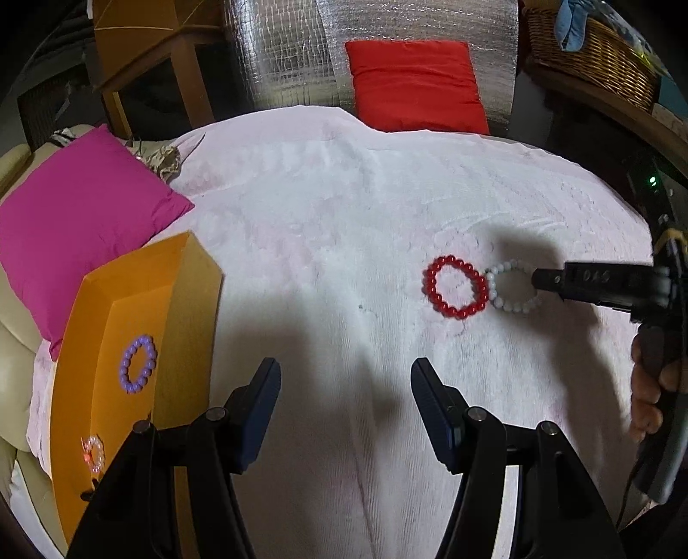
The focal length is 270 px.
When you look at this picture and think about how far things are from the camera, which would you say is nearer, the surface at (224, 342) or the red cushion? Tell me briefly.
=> Should be the surface at (224, 342).
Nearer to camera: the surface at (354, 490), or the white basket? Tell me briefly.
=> I can't find the white basket in this picture.
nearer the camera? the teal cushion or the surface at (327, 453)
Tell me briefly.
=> No teal cushion in view, so I can't say.
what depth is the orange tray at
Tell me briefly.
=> About 6.9 inches from the camera.
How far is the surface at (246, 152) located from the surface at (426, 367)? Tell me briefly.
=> Around 20.8 inches, point to point.
